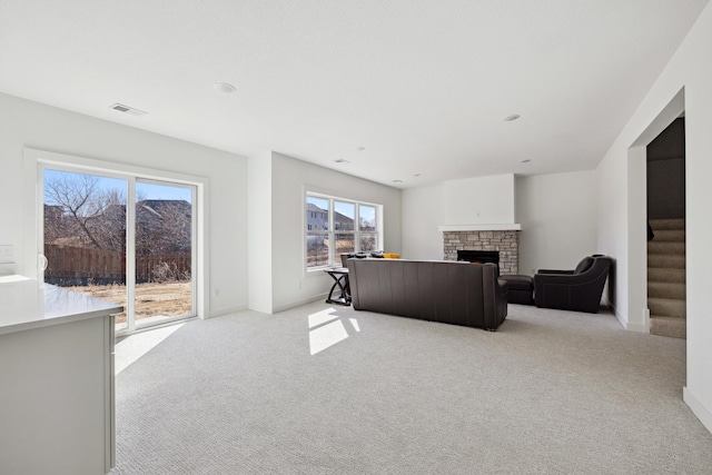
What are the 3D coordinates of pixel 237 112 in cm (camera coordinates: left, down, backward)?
(124, -131, -327)

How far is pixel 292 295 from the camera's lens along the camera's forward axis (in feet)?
16.6

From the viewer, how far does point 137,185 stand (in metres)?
3.83

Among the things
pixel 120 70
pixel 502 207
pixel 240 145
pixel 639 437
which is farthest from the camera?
pixel 502 207

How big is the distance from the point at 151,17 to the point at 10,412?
6.83ft

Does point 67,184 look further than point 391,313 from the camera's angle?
No

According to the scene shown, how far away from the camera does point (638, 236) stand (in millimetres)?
3666

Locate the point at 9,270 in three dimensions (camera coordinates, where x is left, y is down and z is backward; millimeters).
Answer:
(3130, 301, -2809)

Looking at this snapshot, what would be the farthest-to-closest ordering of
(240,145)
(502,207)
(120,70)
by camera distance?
(502,207) > (240,145) > (120,70)

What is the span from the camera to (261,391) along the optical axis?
234cm

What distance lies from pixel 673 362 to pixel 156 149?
19.4ft

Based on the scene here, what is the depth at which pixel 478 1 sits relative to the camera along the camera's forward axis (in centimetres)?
175

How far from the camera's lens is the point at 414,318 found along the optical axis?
169 inches

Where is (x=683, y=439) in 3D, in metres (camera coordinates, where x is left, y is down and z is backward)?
(-1.83, 1.13, -1.73)

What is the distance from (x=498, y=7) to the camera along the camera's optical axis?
5.89 ft

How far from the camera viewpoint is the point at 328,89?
277cm

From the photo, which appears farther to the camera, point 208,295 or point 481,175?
point 481,175

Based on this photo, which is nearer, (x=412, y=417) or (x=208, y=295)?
(x=412, y=417)

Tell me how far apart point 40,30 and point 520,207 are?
7563 mm

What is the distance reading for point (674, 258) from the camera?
4.22m

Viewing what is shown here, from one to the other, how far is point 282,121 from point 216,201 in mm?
1785

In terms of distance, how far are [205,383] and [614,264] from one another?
17.6 feet

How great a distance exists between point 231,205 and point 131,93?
2.12 metres
